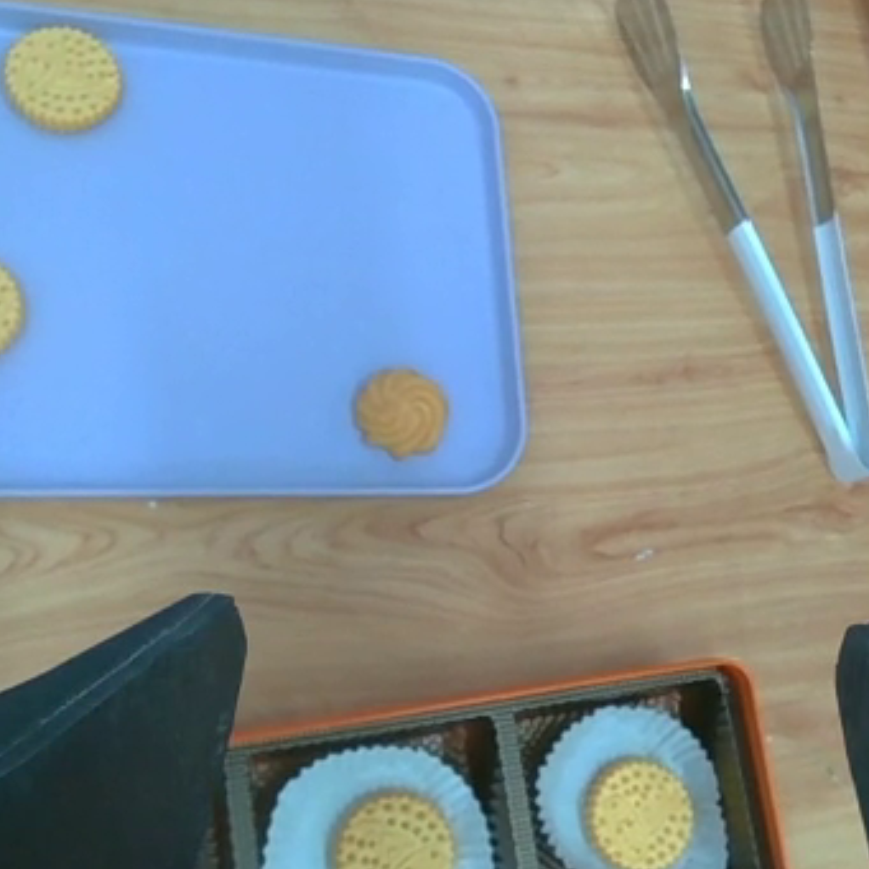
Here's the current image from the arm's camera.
Q1. Which would be less likely to stick out past the edges of a small coaster if placed on it, the lilac tray at x=253, y=240 or the swirl cookie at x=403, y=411?
A1. the swirl cookie

Q2. If you moved each item into the custom-cut foam slot meant for the other, which would drop in easily, the swirl cookie or the lilac tray at x=253, y=240?
A2. the swirl cookie

